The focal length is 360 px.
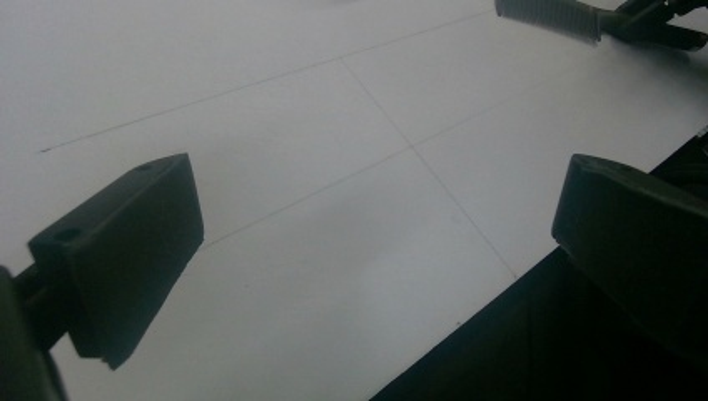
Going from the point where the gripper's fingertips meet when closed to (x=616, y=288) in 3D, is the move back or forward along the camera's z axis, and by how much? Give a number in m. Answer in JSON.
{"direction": "back", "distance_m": 0.034}

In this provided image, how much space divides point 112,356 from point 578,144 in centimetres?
32.1

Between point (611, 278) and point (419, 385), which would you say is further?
point (419, 385)

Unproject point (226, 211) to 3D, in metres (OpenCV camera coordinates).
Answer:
(-0.072, 0.006, 0.203)

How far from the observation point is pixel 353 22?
30.0 centimetres

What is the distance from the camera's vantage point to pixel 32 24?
236 millimetres

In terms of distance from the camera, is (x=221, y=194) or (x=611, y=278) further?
(x=221, y=194)

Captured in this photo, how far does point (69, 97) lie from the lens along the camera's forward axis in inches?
8.51

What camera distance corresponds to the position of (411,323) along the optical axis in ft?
0.64

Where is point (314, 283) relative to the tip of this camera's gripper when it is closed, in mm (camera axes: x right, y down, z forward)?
(-26, 49, 86)

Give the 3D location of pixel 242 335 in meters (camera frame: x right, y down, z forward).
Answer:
(-0.054, 0.065, 0.175)

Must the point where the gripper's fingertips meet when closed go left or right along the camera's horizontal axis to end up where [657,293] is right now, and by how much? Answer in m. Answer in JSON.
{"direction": "right", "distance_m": 0.050}

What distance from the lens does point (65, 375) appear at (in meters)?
0.15

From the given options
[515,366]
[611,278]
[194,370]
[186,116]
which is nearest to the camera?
[611,278]

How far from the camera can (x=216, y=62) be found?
25.2 centimetres

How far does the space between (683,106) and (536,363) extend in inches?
12.15

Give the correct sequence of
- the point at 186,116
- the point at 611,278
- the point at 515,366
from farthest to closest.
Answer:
the point at 186,116
the point at 515,366
the point at 611,278

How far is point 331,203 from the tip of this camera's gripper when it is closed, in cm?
11.3

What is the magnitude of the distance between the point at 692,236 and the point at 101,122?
10.30 inches

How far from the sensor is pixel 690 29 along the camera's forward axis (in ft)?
1.22

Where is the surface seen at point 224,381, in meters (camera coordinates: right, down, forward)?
(-0.059, 0.083, 0.165)

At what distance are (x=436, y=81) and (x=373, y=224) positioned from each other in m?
0.14

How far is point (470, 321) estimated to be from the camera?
0.661 feet

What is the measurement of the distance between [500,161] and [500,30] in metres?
0.15

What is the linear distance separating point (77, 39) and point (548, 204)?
1.105 ft

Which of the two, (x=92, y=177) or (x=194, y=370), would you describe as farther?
(x=92, y=177)

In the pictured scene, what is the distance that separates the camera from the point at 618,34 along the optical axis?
14.40 inches
